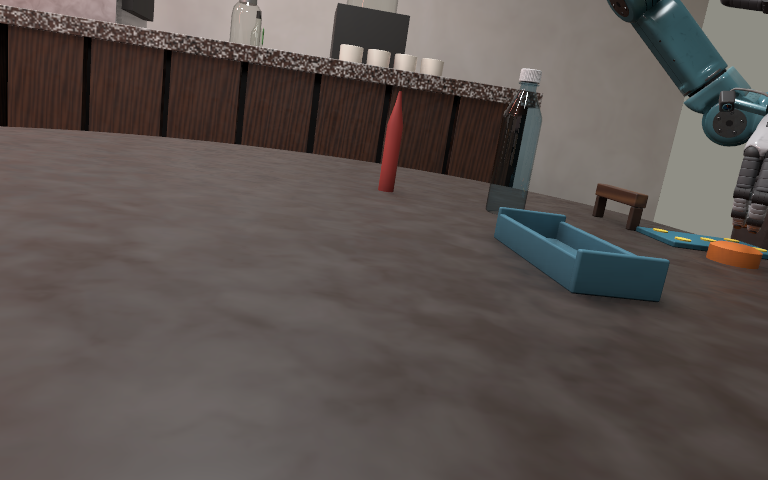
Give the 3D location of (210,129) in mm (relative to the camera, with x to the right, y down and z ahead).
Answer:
(-642, -409, 2093)

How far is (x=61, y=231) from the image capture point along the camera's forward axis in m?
0.400

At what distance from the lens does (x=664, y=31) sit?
1042mm

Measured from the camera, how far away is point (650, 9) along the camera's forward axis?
105.0 cm

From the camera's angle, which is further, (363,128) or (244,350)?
(363,128)

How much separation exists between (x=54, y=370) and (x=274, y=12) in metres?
4.036

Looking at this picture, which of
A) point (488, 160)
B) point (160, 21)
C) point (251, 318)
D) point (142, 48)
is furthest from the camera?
point (160, 21)

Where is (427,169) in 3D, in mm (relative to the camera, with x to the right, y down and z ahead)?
(172, -278, 2236)

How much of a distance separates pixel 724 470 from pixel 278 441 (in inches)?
6.65

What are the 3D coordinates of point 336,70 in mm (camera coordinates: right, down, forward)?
(-176, -627, 2094)

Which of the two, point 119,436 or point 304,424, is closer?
point 119,436

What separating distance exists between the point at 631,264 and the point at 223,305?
0.307 metres

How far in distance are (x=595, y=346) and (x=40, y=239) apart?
14.13 inches

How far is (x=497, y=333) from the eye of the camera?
327 mm

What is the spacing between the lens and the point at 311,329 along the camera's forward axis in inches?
11.51

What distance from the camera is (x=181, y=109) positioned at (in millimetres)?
2064

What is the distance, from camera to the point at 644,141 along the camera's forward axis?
4.437 meters

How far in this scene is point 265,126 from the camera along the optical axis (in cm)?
211.6

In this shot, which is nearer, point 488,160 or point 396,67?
point 488,160

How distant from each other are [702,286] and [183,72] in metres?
1.929

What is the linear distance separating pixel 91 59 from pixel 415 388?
2.145 metres

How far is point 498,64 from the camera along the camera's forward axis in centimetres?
414.9

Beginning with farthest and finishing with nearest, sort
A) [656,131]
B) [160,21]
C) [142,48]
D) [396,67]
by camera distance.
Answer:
[656,131] → [160,21] → [396,67] → [142,48]
